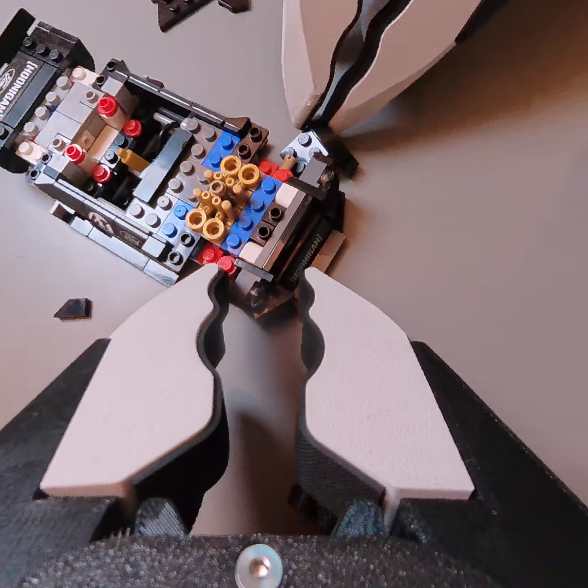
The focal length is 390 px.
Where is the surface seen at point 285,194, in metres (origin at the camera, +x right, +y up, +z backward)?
(-0.004, 0.036, -0.144)

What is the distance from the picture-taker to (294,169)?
158 mm

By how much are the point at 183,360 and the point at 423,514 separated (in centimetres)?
5.3

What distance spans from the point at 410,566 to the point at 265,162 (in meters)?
0.135

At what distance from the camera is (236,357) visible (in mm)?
157

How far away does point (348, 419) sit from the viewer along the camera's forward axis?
2.93 inches

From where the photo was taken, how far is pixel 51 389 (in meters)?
0.075

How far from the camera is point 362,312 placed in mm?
106

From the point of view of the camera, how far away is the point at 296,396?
15.2 cm

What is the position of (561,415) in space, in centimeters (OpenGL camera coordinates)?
(9.2, -4.2, -14.3)

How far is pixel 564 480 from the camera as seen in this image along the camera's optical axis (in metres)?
0.139

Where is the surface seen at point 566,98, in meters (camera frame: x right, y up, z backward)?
(0.109, 0.078, -0.168)

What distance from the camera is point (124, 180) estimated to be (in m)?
0.163

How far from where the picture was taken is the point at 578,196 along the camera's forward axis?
15.9cm
